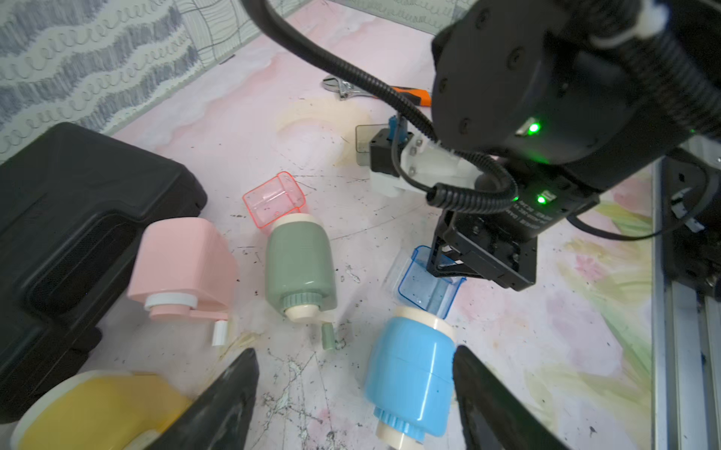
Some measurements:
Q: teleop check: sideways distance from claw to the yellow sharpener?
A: Left: 162 mm.
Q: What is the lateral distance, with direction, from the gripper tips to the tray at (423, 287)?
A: Right: 74 mm.
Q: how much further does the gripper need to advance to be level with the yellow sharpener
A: 29 mm.
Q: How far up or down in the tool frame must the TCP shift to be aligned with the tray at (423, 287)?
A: Down: 99 mm.
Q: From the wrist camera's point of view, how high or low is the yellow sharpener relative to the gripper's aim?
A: Down: 81 mm.
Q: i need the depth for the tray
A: 274 mm.
